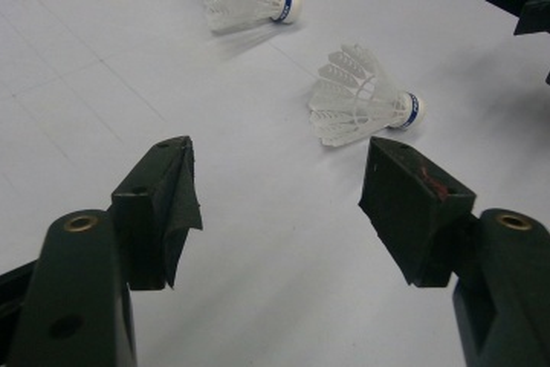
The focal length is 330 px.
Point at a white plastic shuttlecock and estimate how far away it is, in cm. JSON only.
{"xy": [358, 104], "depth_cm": 24.6}
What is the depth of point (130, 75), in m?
0.234
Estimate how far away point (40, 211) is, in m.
0.172
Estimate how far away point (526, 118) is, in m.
0.283
